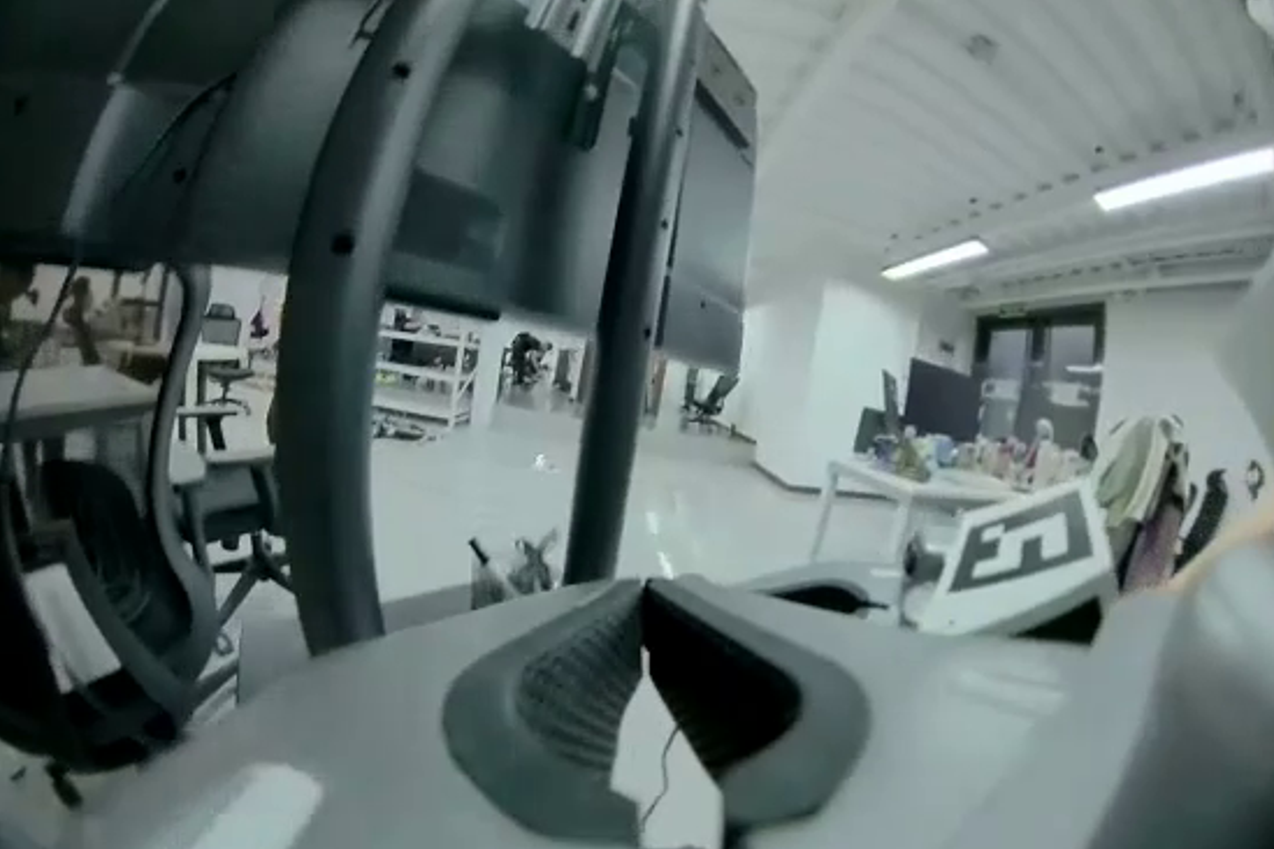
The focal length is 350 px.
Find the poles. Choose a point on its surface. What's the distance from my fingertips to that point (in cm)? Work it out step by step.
Where the fingertips would meet: pixel (657, 565), depth ≈ 11.0 cm
Poles: pixel (637, 277), depth ≈ 27.3 cm
Ahead = object depth − fingertip depth = 27.3 − 11.0 = 16.3 cm
Right of the fingertips ≈ -0.5 cm
Down from the fingertips ≈ -15.6 cm
Straight-line distance = √(ahead² + right² + down²) = √(16.3² + (-0.5)² + (-15.6)²) = 22.6 cm
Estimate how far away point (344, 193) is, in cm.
11.7
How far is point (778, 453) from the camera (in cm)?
375.5
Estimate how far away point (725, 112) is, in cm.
39.3
